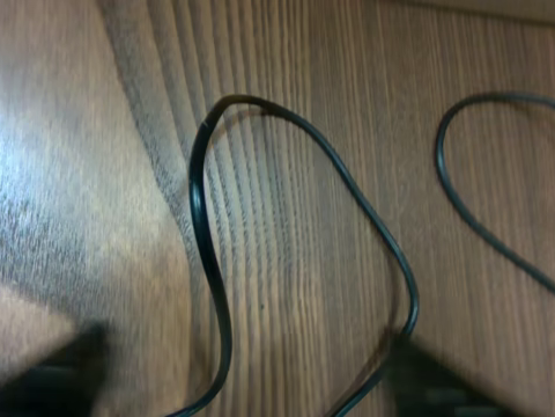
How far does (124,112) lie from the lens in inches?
5.81

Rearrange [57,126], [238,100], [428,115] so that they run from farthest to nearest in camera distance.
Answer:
[428,115], [238,100], [57,126]

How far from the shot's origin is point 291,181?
163mm

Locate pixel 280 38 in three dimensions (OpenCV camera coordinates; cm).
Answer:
(0.1, -7.6, 16.9)

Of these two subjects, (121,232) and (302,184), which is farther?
(302,184)

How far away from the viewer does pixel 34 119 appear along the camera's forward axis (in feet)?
0.45

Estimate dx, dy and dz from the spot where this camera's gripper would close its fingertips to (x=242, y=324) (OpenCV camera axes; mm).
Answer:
(-7, 13, 56)

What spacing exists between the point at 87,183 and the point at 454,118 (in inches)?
6.73

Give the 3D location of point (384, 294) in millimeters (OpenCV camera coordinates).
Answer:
(47, 38, 168)

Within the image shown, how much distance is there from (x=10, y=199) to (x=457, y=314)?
194mm

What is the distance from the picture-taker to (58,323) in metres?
0.13

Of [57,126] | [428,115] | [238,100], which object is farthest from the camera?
[428,115]

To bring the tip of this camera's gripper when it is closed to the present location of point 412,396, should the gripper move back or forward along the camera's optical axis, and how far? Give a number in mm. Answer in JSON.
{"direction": "back", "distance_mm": 20}

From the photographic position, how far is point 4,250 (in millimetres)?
131

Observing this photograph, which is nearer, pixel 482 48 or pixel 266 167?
pixel 266 167

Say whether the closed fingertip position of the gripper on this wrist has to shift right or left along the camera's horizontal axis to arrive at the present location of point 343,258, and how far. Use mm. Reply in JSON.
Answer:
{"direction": "right", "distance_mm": 36}

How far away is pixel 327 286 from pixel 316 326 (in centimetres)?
1.7

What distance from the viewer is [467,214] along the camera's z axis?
0.597 feet

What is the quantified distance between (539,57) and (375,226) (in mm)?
136

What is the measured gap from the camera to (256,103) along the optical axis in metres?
0.16

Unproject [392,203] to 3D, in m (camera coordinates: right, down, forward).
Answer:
(0.052, -0.002, 0.175)

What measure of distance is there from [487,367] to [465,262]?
49mm

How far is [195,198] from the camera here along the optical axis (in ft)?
0.49

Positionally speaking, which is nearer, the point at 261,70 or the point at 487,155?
the point at 261,70

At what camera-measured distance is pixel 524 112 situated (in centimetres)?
20.1

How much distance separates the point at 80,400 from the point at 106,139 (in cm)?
10.2

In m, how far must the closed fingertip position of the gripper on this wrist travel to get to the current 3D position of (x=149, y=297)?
0.06
